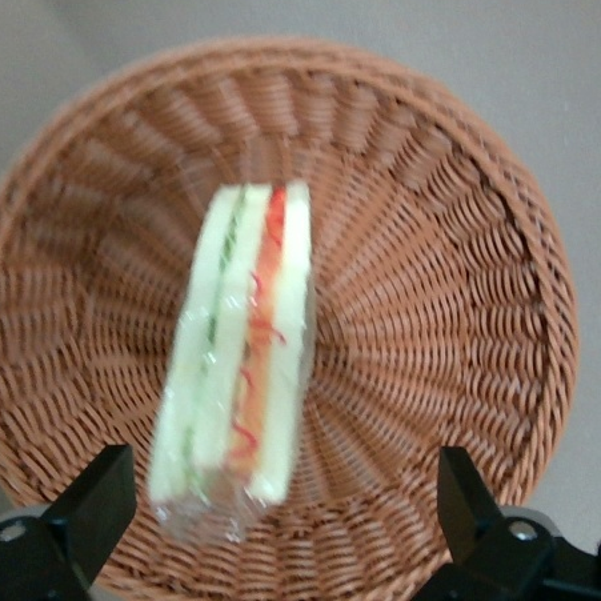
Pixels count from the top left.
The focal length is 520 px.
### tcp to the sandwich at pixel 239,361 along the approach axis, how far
3.7 cm ahead.

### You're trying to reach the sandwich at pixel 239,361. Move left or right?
Looks like left.

